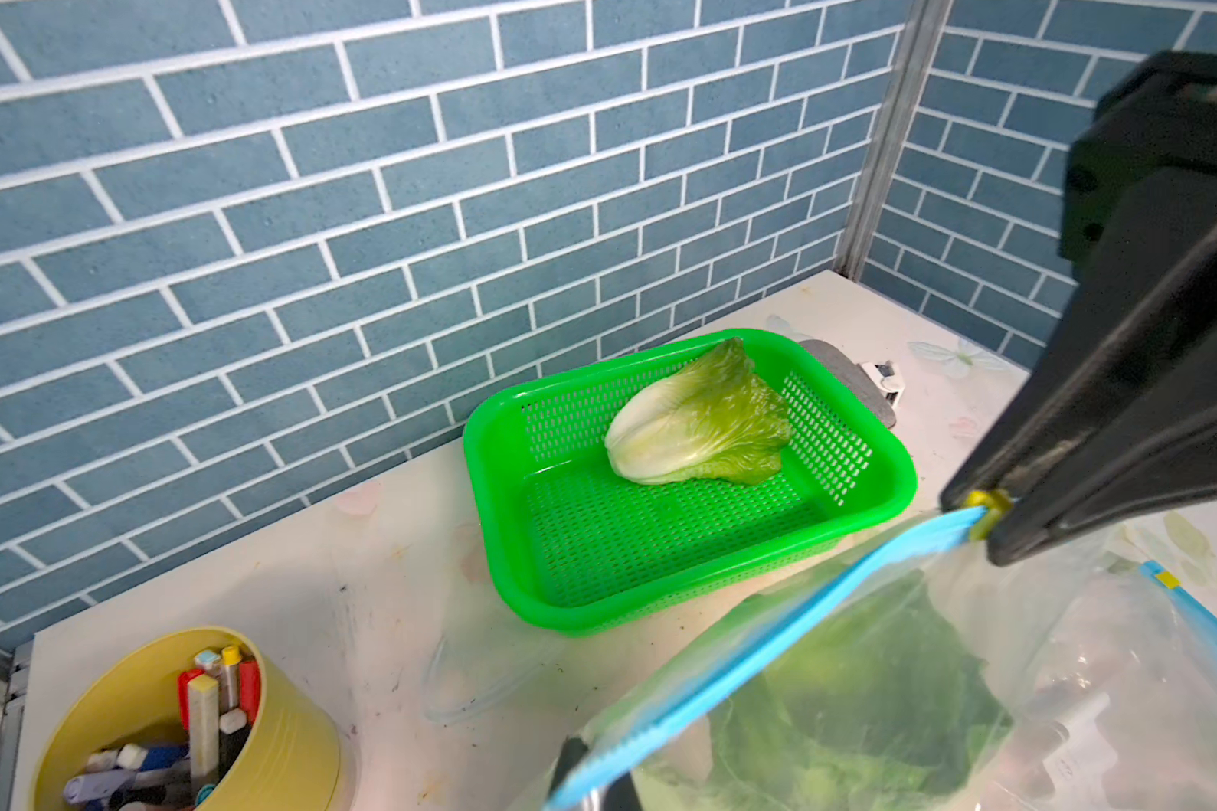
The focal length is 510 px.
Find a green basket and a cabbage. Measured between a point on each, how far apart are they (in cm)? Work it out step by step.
Green basket: pixel (603, 547), depth ≈ 51.5 cm
Cabbage: pixel (706, 423), depth ≈ 50.5 cm
Gap in the image plane ≈ 15.3 cm
Depth gap = 51.5 - 50.5 = 1.0 cm
Total distance = √(gap in the image plane² + depth gap²) = √(15.3² + 1.0²) = 15.3 cm
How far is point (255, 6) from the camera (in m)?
0.345
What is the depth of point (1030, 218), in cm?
65.2
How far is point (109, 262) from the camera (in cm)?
38.0
